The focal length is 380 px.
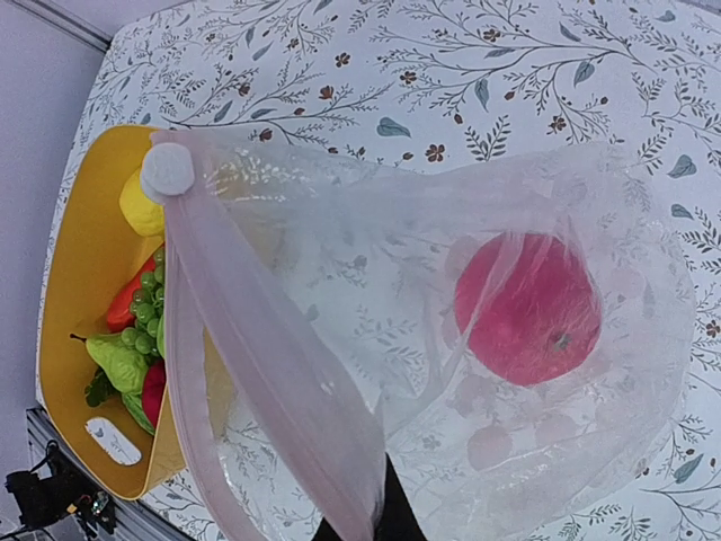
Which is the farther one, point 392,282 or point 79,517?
point 79,517

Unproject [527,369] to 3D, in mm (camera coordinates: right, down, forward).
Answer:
(121, 74, 257)

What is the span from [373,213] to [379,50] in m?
0.17

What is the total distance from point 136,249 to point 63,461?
42.1 cm

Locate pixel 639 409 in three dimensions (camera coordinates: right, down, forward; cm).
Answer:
(21.7, 11.1, 23.3)

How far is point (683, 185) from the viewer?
0.23 metres

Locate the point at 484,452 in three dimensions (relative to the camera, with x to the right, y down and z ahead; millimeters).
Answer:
(94, 142, 263)

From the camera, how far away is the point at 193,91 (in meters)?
0.41

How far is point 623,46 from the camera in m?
0.25

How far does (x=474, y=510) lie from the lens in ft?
0.84

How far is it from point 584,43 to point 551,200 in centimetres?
16.1

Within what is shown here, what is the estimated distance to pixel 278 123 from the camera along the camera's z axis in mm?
359

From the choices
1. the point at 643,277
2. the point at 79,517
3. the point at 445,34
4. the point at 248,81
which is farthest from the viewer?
the point at 79,517

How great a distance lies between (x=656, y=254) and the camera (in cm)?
23.8

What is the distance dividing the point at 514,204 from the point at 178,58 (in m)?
0.46

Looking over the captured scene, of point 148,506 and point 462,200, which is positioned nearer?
point 462,200

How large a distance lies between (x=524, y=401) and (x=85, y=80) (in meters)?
0.84

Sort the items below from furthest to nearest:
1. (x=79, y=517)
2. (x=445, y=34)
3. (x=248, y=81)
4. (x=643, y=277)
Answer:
(x=79, y=517) → (x=248, y=81) → (x=445, y=34) → (x=643, y=277)

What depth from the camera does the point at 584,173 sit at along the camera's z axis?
0.860 ft

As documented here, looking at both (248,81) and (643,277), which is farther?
(248,81)

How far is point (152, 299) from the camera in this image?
0.33 meters

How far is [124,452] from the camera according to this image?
40.3 centimetres

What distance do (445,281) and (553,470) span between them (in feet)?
0.58
